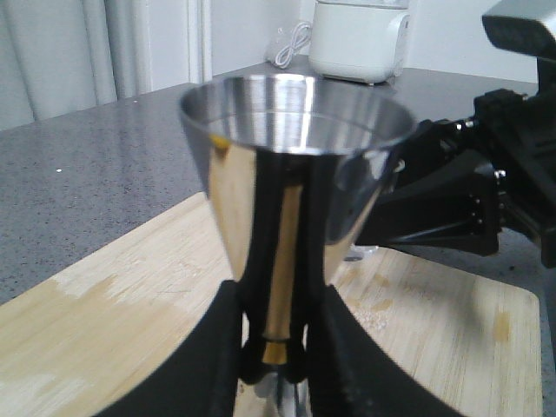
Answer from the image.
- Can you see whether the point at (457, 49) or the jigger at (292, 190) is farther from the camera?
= point at (457, 49)
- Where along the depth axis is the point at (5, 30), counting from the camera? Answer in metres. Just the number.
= 0.543
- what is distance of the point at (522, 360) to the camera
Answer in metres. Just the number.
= 0.240
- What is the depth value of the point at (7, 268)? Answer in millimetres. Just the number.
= 307
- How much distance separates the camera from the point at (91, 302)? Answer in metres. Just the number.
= 0.256
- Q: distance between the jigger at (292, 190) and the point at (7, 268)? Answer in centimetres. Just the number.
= 31.1
